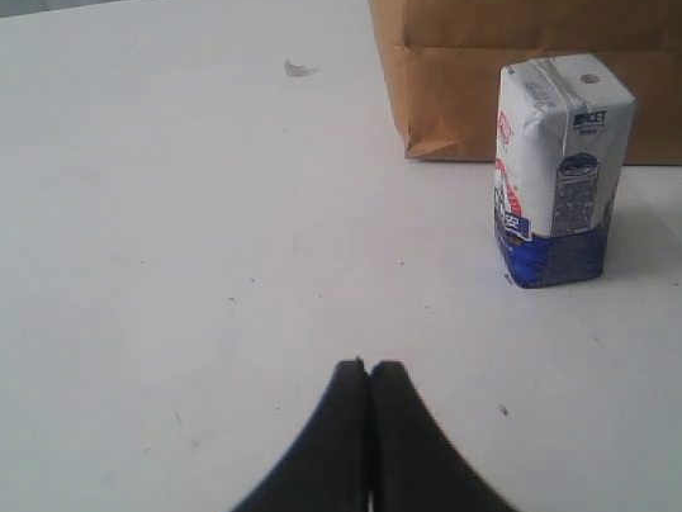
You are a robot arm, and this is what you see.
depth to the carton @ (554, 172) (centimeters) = 22.7
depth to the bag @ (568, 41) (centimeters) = 27.1
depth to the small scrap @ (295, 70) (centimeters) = 47.4
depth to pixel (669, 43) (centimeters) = 26.7
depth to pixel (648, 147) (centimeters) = 31.1
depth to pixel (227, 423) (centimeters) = 24.2
